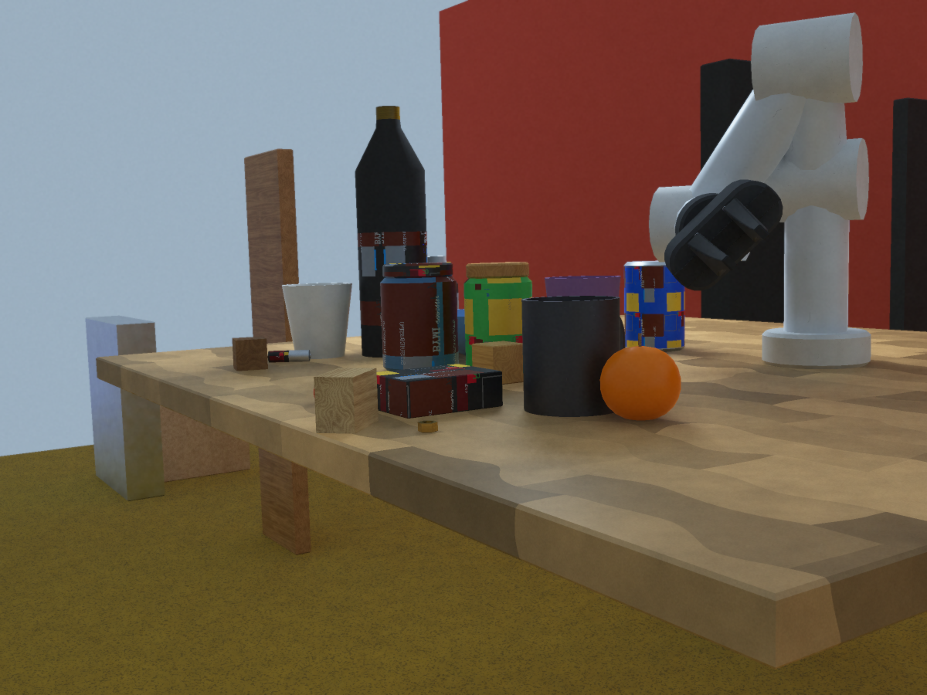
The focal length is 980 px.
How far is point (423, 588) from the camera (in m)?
2.841
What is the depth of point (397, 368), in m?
1.043
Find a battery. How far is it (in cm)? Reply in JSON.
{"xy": [289, 356], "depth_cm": 118.8}
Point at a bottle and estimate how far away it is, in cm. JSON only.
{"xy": [387, 217], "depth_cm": 119.4}
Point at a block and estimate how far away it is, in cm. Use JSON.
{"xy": [500, 359], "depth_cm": 94.3}
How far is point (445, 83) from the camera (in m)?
6.274
